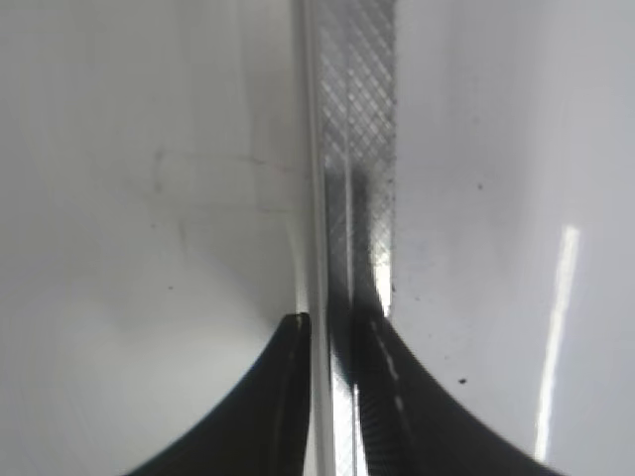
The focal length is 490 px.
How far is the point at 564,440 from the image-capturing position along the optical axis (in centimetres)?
15.3

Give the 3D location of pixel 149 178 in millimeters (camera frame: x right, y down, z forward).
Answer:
(-39, -10, 113)

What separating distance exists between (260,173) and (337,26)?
1.44 inches

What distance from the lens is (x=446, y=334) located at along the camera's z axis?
132 mm

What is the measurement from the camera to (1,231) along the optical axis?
0.369 ft

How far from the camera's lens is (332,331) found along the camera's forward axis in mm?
126

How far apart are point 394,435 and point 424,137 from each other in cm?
6.7

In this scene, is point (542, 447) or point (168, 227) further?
point (542, 447)

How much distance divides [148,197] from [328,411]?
75mm

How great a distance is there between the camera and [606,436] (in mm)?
155

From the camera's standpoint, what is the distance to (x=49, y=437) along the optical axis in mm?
132

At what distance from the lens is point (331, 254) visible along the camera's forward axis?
0.118m

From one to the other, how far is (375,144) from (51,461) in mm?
122

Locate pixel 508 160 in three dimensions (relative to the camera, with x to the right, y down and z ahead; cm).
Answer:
(4.6, -1.5, 11.8)

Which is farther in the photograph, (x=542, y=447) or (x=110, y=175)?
(x=542, y=447)

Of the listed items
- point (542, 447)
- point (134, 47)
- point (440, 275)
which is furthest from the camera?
point (542, 447)

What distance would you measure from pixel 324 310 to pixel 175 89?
0.210ft

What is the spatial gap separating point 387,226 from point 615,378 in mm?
91

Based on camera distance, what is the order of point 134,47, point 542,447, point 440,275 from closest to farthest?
1. point 134,47
2. point 440,275
3. point 542,447

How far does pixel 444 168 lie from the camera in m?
0.115

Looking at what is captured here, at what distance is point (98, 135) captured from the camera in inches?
4.26

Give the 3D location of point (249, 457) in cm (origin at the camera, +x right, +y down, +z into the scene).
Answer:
(-0.9, 3.1, 6.5)
